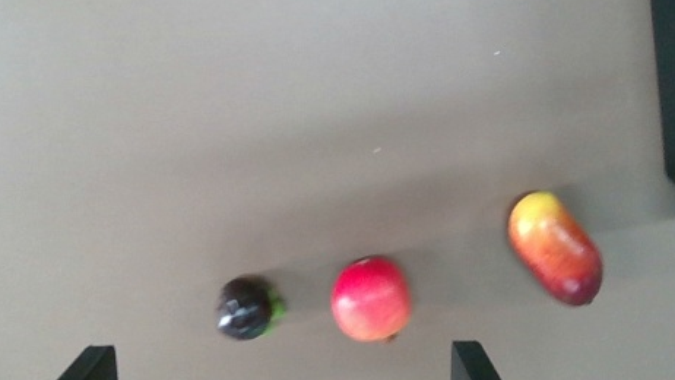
- Check the length of the elongated red-yellow fruit at pixel (550, 241). Use cm. Digits only.
= 11.3
- I'm curious how wide the apple at pixel (371, 303) is. Use cm. Digits only.
= 7.7
